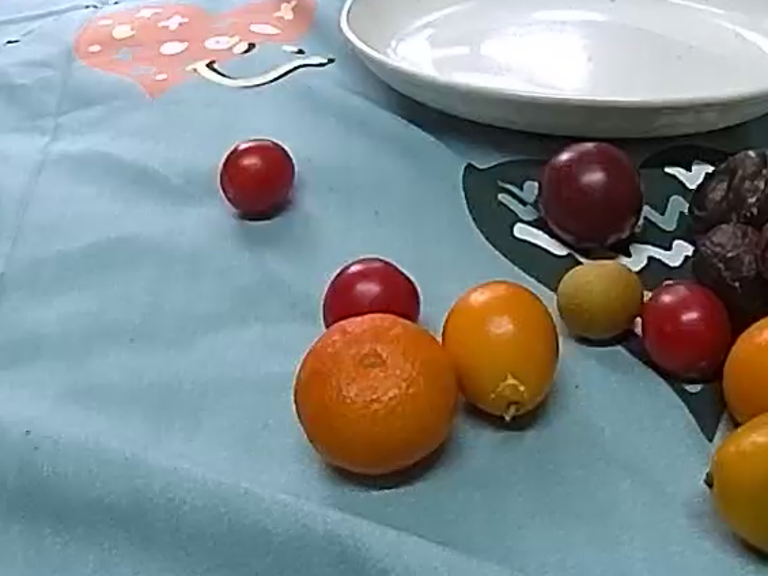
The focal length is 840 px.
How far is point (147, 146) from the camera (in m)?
0.366
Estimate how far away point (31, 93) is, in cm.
40.9
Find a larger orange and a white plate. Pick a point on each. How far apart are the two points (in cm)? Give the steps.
Larger orange: pixel (378, 385), depth: about 21.7 cm
White plate: pixel (522, 34), depth: about 44.9 cm
Difference in the image plane: about 20.2 cm
Depth difference = 44.9 - 21.7 = 23.2 cm
Distance = sqrt(difference in the image plane^2 + depth difference^2) = sqrt(20.2^2 + 23.2^2) = 30.8 cm
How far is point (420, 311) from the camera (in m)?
0.285
